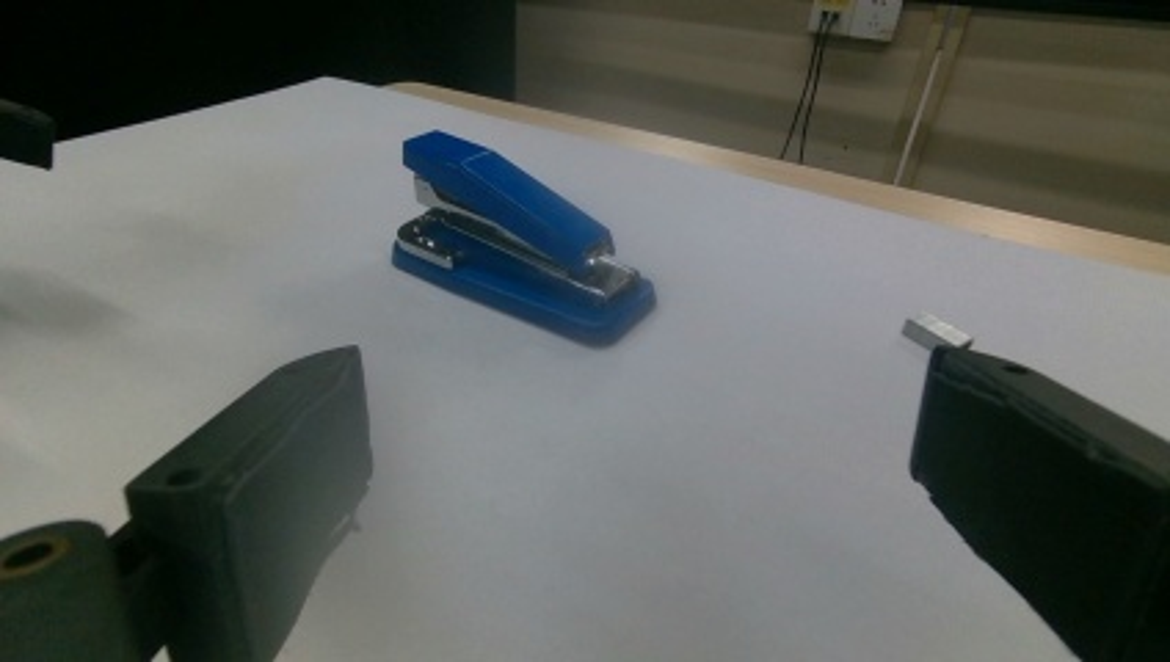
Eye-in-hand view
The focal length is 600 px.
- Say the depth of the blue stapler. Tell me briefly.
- The depth of the blue stapler is 28.0cm.
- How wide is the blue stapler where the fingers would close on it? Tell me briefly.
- Side to side, the width of the blue stapler is about 5.9cm.
